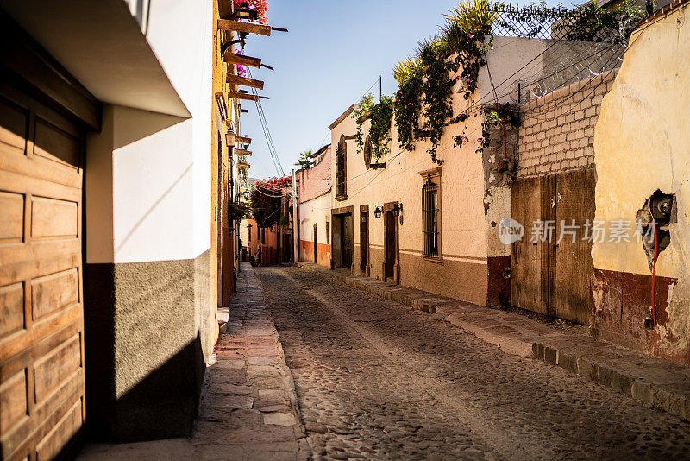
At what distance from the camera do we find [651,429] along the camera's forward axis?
3.79m

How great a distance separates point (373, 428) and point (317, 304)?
737 centimetres

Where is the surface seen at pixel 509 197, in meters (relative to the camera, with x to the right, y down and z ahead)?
(3.01, -0.61, 9.21)

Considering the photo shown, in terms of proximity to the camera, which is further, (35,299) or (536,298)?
(536,298)

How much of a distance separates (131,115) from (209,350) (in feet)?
9.55

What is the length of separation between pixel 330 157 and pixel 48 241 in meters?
21.1

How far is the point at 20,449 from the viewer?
2275 mm

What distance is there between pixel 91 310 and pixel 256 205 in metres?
29.2

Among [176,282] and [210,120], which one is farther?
[210,120]

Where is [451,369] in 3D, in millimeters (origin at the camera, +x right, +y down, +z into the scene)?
(1176, 1528, 5547)

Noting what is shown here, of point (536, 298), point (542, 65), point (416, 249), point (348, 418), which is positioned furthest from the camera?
point (416, 249)

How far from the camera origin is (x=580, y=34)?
33.6 ft

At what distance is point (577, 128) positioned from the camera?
7.50m

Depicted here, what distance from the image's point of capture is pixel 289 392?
176 inches

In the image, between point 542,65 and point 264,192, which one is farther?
point 264,192

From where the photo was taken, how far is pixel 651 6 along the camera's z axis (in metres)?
8.64

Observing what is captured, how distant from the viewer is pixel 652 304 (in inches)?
211

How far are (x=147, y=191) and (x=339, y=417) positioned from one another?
228 cm

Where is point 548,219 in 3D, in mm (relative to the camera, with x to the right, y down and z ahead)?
(3279, -174, 8109)

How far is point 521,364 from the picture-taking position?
18.9ft

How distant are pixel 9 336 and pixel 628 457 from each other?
3643 millimetres

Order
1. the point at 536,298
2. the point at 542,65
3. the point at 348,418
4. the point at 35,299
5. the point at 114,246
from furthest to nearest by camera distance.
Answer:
1. the point at 542,65
2. the point at 536,298
3. the point at 348,418
4. the point at 114,246
5. the point at 35,299

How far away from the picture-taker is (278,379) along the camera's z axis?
15.9 feet
